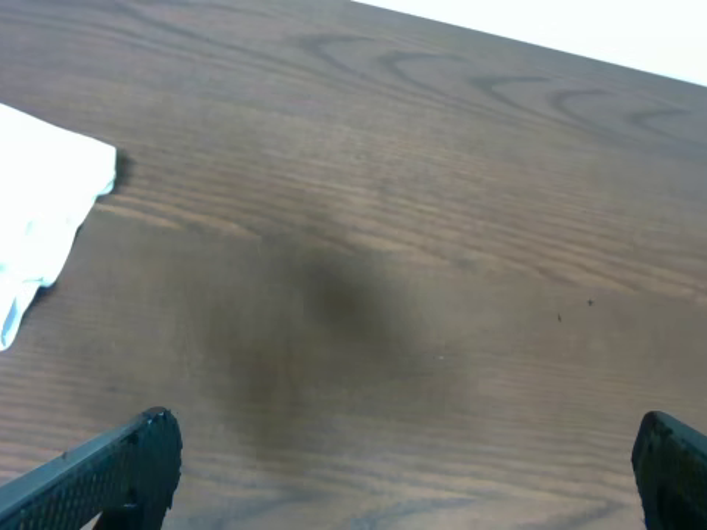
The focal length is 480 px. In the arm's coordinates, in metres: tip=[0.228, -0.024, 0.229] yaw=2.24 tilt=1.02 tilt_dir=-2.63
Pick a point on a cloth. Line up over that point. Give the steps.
Cloth: pixel (19, 174)
Going straight down, the gripper lands at: (306, 515)
Gap right in the image ≈ -0.218 m
Gap up in the image ≈ 0.199 m
Image right, in the arm's axes = (cos(yaw), sin(yaw)) = (cos(2.24), sin(2.24)) = (-0.620, 0.784)
Image up, in the arm's axes = (-sin(yaw), cos(yaw)) = (-0.784, -0.620)
Move = gap right * image right + gap up * image up = -0.218 * (-0.620, 0.784) + 0.199 * (-0.784, -0.620) = (-0.021, -0.294) m
New position = tip + move = (0.228, -0.024) + (-0.021, -0.294) = (0.207, -0.318) m
Distance to move = sqrt((-0.021)^2 + (-0.294)^2) = 0.295 m
Lined up before the move (within 0.02 m)? 0.295 >= 0.02, so no
